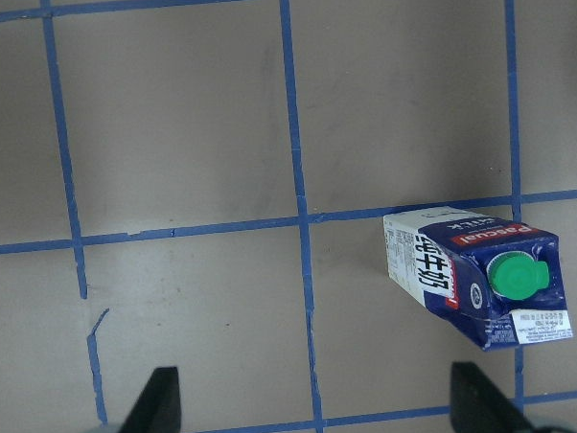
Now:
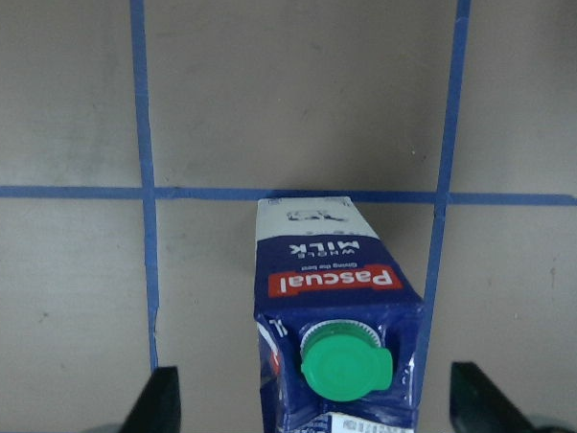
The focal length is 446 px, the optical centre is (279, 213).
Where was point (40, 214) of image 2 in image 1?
[224, 244]
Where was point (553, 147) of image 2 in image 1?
out of view
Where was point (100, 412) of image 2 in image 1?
[270, 404]
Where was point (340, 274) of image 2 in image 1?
[496, 231]
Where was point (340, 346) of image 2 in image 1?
[516, 264]
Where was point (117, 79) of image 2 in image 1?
[278, 141]
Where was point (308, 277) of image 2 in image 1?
[476, 235]
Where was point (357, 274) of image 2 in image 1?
[507, 229]
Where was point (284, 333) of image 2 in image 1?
[477, 264]
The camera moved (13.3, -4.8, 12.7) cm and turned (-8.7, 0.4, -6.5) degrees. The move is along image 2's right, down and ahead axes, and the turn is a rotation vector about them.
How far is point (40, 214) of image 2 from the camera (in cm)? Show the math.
In image 1: (224, 244)
Lens distortion: small
Without the rotation = (224, 244) rotated by (8.7, -0.4, 6.5) degrees = (221, 170)
Parallax in x = 221 - 40 = 181 px
Pixels from centre = 221 - 279 = -58 px
Depth = (focal length * move right - pixels from centre * move ahead) / parallax = (446 * 13.3 - (-58) * 12.7) / 181 = (5931.8 - (-736.6)) / 181 = 6668.4 / 181 = 36.8 cm
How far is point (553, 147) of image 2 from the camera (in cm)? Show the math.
In image 1: out of view, so can't triangulate
Depth by eye ~ 36.0 cm
